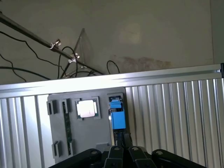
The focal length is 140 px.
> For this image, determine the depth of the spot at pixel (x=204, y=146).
Its depth is about 0.365 m.
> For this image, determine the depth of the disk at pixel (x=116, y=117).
Its depth is about 0.208 m.
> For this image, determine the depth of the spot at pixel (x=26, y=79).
Its depth is about 1.230 m.
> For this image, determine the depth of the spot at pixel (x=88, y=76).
Its depth is about 0.368 m.
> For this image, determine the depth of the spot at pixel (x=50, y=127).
Its depth is about 0.371 m.
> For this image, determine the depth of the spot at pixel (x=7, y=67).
Its depth is about 1.222 m.
